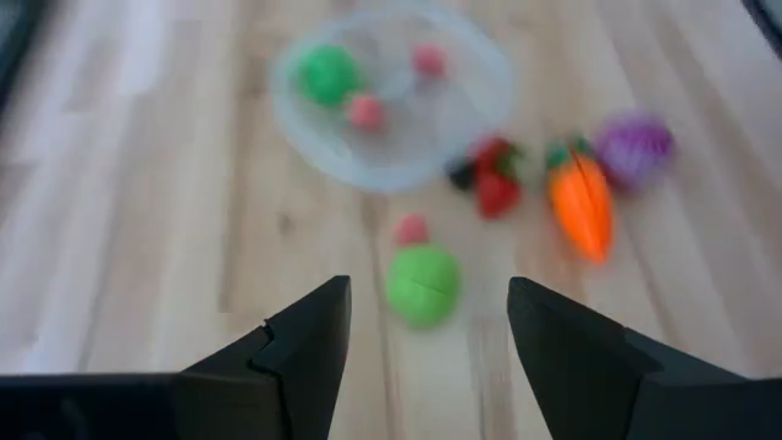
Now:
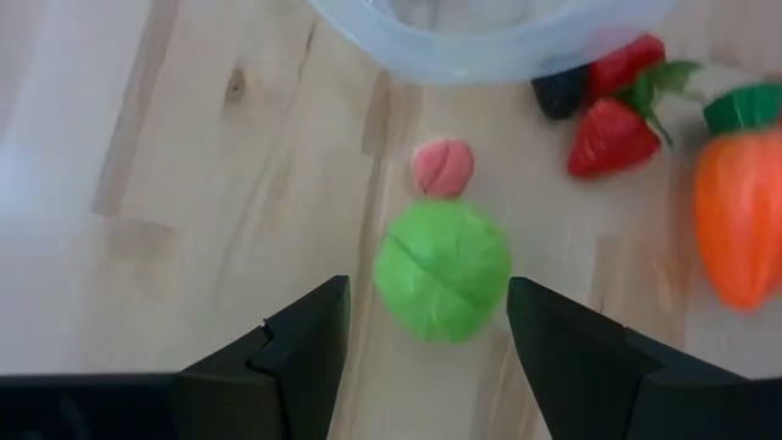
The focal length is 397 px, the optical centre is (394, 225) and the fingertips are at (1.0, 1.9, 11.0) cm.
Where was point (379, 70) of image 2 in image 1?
[362, 195]
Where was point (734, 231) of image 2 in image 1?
[575, 215]
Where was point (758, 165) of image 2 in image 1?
[570, 179]
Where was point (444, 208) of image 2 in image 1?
[417, 249]
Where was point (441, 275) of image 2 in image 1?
[420, 281]
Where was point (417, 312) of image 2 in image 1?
[413, 303]
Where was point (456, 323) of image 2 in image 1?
[434, 302]
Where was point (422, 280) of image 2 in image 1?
[412, 286]
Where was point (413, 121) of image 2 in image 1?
[388, 215]
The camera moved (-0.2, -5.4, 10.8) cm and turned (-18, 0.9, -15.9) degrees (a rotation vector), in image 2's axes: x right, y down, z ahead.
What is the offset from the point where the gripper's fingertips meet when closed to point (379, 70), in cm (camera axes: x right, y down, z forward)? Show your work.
In image 1: (362, 195)
Lens distortion: small
Corrected for the turn = (362, 195) rotated by (18, -0.9, 15.9) degrees = (381, 54)
Parallax in y = 54 − 70 = -16 px
Pixels from centre = 54 − 225 = -171 px
Depth = (focal length × move down − pixels from centre × move ahead) ÷ parallax = (397 × (-5.4) − (-171) × 10.8) ÷ (-16) = (-2143.8 − (-1846.8)) ÷ (-16) = -297 ÷ (-16) = 18.6 cm
Right of the camera = (x − centre x) × depth ÷ focal length = (379 − 394) × 18.6 ÷ 397 = -0.7 cm
Down from the camera = (y − centre y) × depth ÷ focal length = (70 − 225) × 18.6 ÷ 397 = -7.3 cm
Offset = (right, down, depth) − fingertips = (-0.7, -7.3, 18.6) − (1.0, 1.9, 11.0) = (-1.7, -9.2, 7.6) cm
Would the fingertips close on that exact spot? no
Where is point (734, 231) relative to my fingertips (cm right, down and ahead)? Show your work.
In image 1: (575, 215)
Lens distortion: small
Corrected for the turn = (575, 215) rotated by (18, -0.9, 15.9) degrees = (588, 140)
Parallax in x = 588 − 734 = -146 px
Pixels from centre = 588 − 394 = 194 px
Depth = (focal length × move right − pixels from centre × move ahead) ÷ parallax = (397 × (-0.2) − 194 × 10.8) ÷ (-146) = (-79.4 − 2095.2) ÷ (-146) = -2174.6 ÷ (-146) = 14.9 cm
Right of the camera ≈ 13.0 cm
Down from the camera ≈ 0.2 cm
Offset = (right, down, depth) − fingertips = (13.0, 0.2, 14.9) − (1.0, 1.9, 11.0) = (12.0, -1.7, 3.9) cm
Would the fingertips close on that exact spot? no
